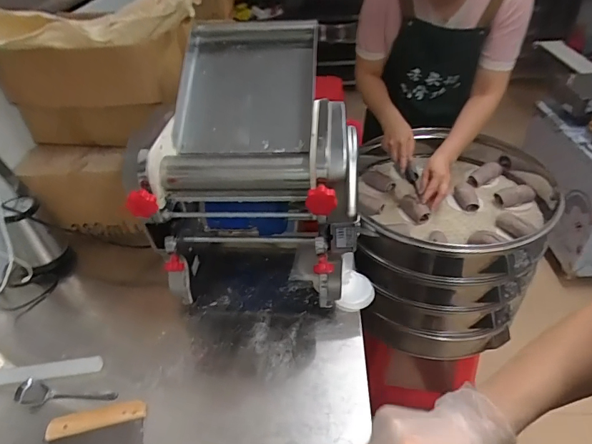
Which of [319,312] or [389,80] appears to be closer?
[319,312]

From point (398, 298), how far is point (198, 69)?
2.170ft

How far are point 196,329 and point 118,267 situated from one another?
34.3 centimetres

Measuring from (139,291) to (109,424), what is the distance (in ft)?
1.799

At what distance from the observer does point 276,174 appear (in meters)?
0.626

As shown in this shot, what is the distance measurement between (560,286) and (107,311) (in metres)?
1.729

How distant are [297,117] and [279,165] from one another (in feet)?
1.076

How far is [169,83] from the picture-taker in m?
0.829

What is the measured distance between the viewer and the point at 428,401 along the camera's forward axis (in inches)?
49.83

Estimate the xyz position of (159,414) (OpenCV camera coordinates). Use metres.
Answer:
(-0.221, 0.312, 0.654)

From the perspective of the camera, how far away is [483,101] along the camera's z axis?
101.1 cm

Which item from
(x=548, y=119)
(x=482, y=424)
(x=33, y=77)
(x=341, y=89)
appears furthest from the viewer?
(x=341, y=89)

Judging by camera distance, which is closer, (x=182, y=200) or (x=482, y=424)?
(x=482, y=424)

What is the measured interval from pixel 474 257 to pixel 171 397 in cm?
62.8

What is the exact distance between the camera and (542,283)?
1.688 meters

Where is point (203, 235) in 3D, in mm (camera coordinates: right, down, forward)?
(-188, 28, 818)

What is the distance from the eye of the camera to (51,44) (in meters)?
0.772

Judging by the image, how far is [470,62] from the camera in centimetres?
102.2

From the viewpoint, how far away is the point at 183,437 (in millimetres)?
630

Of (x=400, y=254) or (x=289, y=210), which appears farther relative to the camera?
(x=400, y=254)

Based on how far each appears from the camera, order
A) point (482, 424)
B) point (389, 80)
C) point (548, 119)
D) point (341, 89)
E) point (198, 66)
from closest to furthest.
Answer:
point (482, 424)
point (198, 66)
point (389, 80)
point (548, 119)
point (341, 89)

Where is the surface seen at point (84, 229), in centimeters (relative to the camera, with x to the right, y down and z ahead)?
(-52.5, 1.9, 100.1)

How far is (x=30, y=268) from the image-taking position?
86.2 cm
